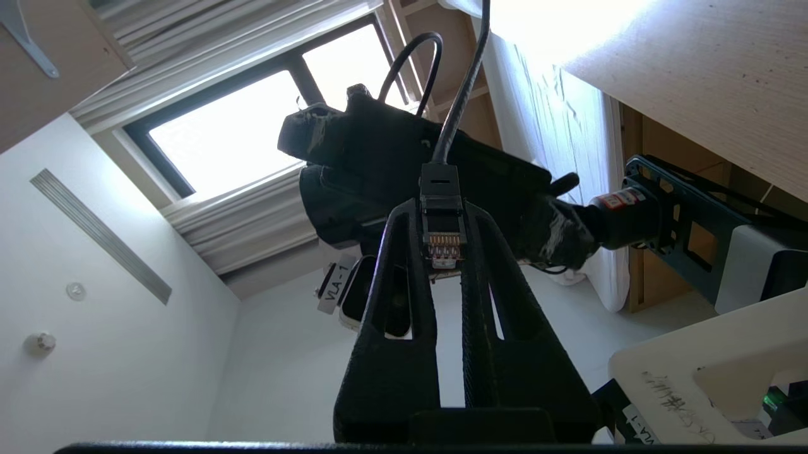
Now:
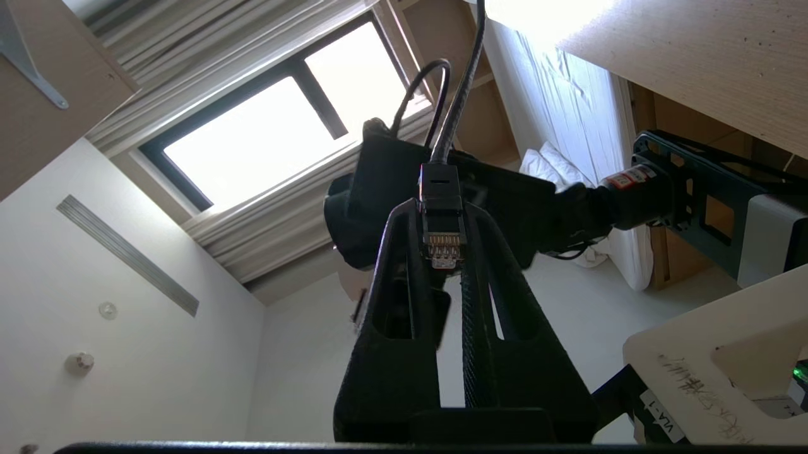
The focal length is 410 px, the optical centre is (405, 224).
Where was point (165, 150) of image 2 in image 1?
[151, 132]
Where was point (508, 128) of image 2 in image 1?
[498, 142]
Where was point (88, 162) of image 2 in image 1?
[69, 137]
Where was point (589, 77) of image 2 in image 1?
[583, 100]
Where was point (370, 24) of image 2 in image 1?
[371, 26]
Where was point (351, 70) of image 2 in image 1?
[348, 70]
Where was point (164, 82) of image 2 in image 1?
[156, 63]
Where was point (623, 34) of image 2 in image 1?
[626, 60]
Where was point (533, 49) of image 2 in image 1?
[530, 67]
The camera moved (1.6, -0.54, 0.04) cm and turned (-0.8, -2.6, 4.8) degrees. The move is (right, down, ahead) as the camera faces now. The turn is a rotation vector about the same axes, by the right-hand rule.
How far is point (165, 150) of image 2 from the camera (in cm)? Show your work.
In image 1: (151, 132)
Lens distortion: small
Without the rotation = (151, 132) rotated by (0.8, 2.6, -4.8) degrees = (169, 149)
Shift in x = 169 - 165 = 4 px, too small to triangulate
Depth by eye ~ 246.5 cm
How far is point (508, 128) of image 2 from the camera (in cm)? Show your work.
In image 1: (498, 142)
Lens distortion: small
Without the rotation = (498, 142) rotated by (0.8, 2.6, -4.8) degrees = (511, 127)
Shift in x = 511 - 508 = 3 px, too small to triangulate
Depth by eye ~ 266.8 cm
